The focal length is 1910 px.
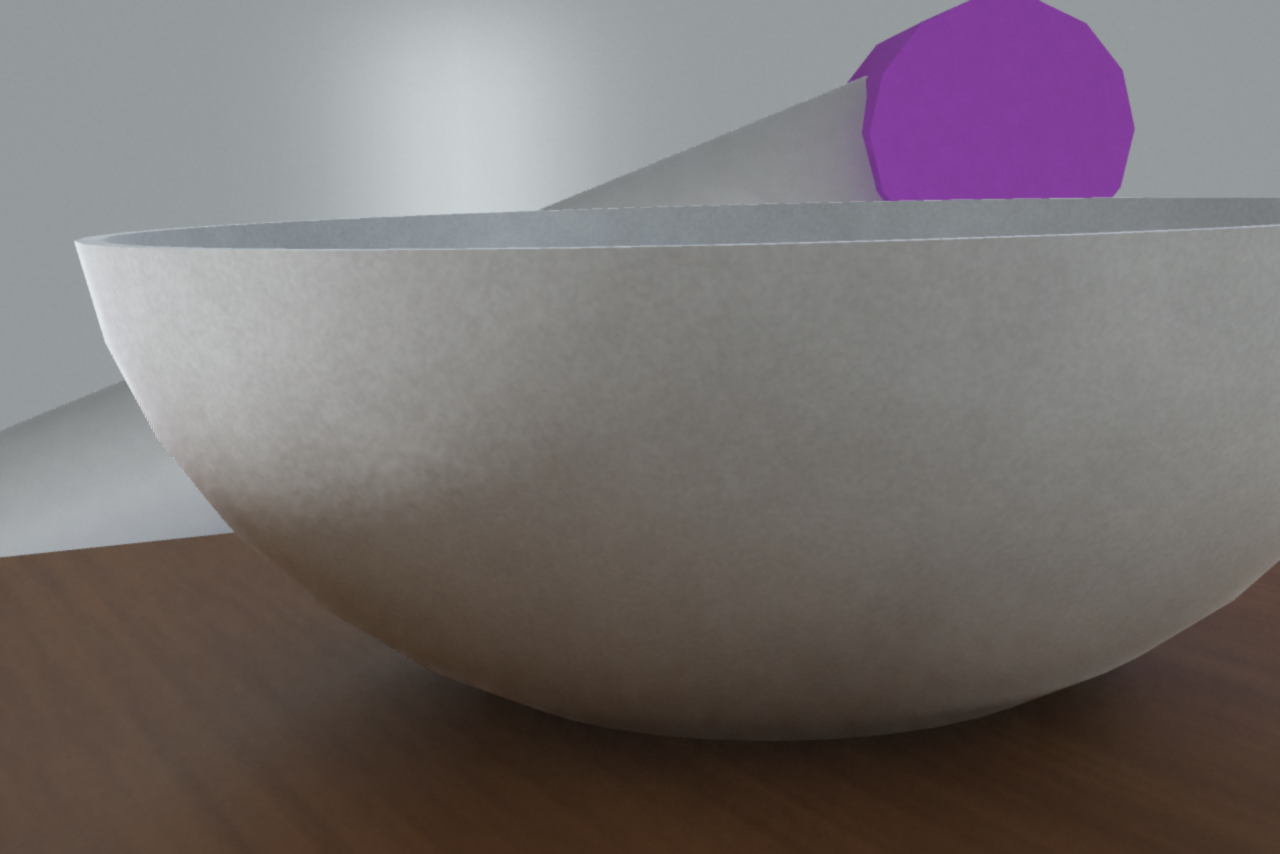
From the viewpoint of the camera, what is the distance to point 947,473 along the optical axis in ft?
0.600

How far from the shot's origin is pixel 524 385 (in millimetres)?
181

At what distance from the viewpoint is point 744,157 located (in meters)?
0.765

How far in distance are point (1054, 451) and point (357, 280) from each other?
69 mm

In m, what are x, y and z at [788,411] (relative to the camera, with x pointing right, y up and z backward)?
(0.014, 0.001, -0.178)

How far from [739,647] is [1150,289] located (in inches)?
2.21

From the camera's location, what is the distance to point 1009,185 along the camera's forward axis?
2.433 ft

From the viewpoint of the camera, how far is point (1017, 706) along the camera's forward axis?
0.796ft

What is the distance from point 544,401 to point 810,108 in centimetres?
61.2

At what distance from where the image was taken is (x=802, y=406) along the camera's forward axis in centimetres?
17.8

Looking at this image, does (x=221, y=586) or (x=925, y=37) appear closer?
(x=221, y=586)

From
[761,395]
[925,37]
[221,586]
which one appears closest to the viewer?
[761,395]

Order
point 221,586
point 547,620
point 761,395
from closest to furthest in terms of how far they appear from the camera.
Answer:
point 761,395 < point 547,620 < point 221,586

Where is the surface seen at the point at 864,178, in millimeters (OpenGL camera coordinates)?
(89, 99, -756)

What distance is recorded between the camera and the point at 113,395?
2.567ft

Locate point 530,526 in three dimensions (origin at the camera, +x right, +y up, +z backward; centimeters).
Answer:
(-1.1, -1.0, -19.1)

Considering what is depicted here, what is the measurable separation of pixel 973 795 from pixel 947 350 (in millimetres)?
59

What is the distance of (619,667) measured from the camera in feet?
0.680

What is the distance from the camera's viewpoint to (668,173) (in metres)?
0.772

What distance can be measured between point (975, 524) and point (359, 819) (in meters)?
0.074

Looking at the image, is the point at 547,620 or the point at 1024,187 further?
the point at 1024,187

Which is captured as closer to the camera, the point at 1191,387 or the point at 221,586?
the point at 1191,387
